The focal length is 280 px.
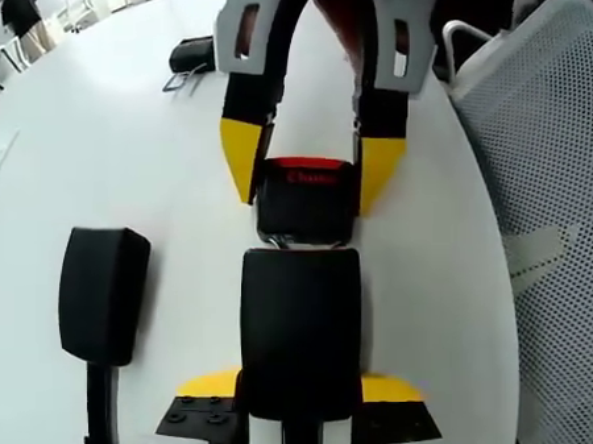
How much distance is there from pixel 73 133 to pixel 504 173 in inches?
15.23

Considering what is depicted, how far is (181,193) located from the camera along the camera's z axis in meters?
0.16

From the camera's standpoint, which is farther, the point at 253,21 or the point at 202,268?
the point at 202,268

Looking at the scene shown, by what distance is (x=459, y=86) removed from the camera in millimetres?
206

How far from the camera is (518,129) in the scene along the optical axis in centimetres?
15.4

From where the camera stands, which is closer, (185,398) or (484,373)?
(185,398)

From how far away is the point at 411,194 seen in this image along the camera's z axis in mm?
161

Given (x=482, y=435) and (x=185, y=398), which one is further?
(x=482, y=435)

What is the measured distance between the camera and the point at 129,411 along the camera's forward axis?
105 millimetres

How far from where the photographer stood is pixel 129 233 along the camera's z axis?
12.6cm

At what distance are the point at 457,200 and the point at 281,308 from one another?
0.13 m

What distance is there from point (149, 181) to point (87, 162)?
0.08 meters

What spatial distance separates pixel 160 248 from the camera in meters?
0.15

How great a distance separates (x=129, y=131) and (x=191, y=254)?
5.27 inches

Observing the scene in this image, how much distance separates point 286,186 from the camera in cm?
14.0

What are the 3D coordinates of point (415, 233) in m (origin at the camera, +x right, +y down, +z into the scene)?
(0.068, 0.006, 0.149)

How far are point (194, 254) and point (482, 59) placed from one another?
27.8 cm

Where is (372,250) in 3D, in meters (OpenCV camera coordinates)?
(0.041, 0.015, 0.145)

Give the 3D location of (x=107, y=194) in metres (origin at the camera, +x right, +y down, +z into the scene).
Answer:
(-0.135, -0.022, 0.166)

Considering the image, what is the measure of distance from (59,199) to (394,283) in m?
0.25

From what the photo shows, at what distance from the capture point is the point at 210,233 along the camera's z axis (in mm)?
151
